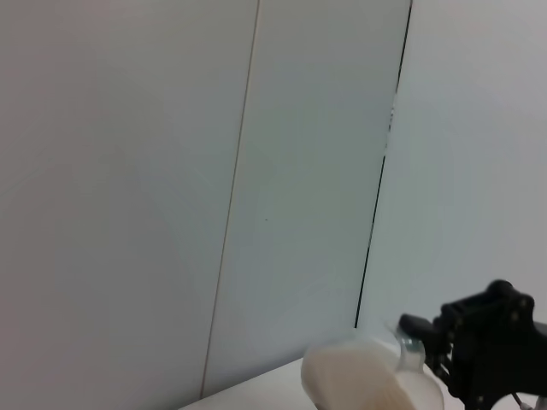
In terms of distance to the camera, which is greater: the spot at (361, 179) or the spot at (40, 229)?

the spot at (361, 179)

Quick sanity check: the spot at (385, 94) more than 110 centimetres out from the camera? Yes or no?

no

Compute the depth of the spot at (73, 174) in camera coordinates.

43.5 centimetres

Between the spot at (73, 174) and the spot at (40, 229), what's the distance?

5.2 centimetres

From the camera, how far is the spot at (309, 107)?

70.2 centimetres

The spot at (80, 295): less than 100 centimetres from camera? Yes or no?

yes

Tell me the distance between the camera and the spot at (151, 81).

48.2 centimetres

